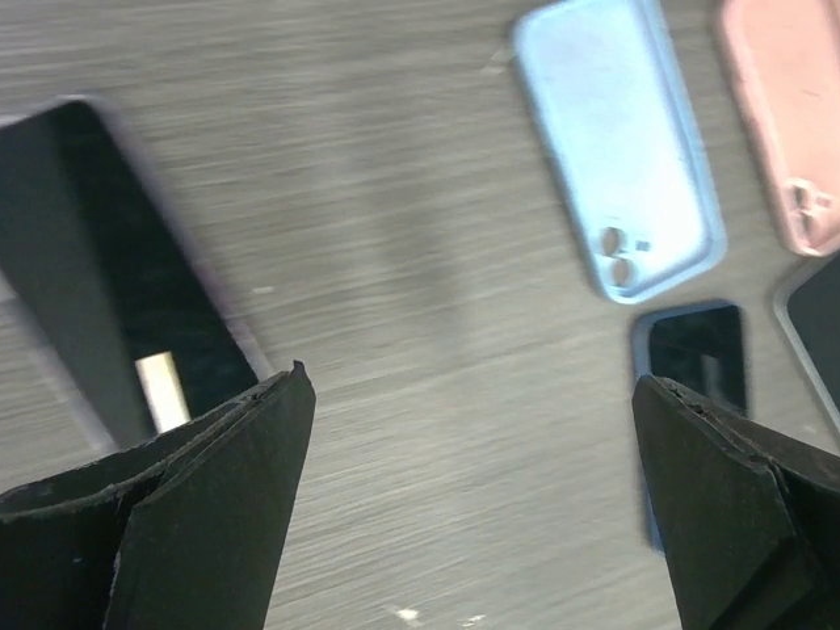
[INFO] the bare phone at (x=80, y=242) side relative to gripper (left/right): left
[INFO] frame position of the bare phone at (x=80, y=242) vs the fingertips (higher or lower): higher
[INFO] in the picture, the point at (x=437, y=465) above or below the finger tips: below
